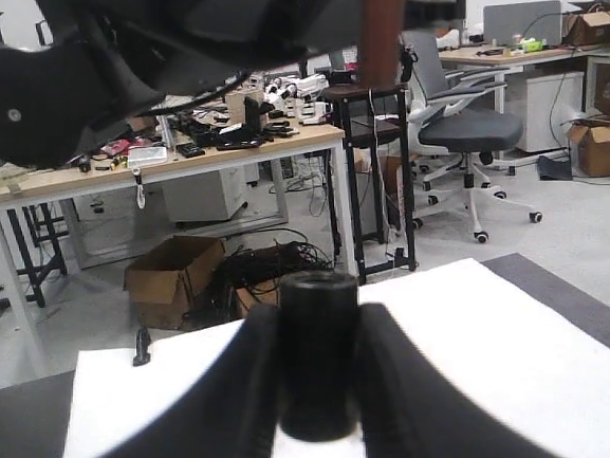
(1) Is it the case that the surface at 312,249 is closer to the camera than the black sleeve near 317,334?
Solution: No
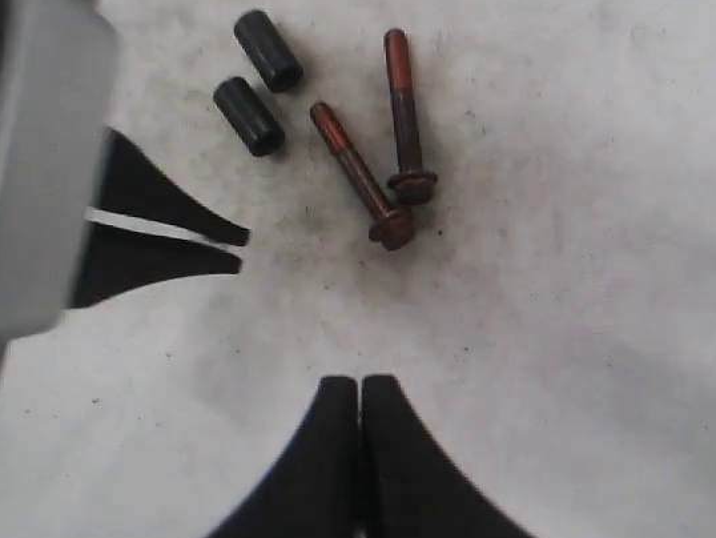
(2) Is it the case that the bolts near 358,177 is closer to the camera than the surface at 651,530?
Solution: No
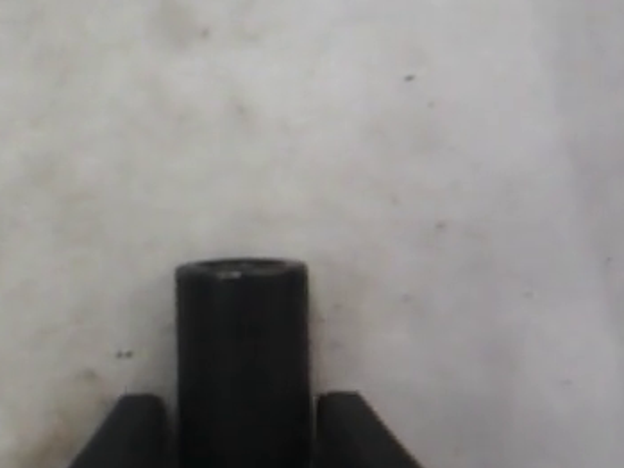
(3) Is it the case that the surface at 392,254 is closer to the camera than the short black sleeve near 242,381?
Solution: No
